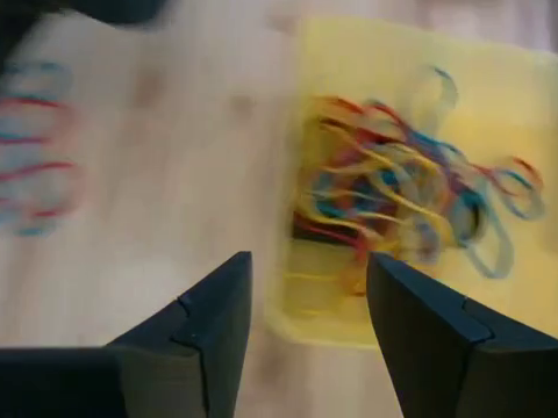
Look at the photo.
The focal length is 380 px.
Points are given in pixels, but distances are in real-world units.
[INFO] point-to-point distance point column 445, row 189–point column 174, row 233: 0.178 m
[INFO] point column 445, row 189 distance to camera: 0.245 m
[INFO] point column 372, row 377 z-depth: 0.243 m
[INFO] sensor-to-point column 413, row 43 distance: 0.235 m
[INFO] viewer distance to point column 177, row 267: 0.242 m
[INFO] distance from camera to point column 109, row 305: 0.232 m
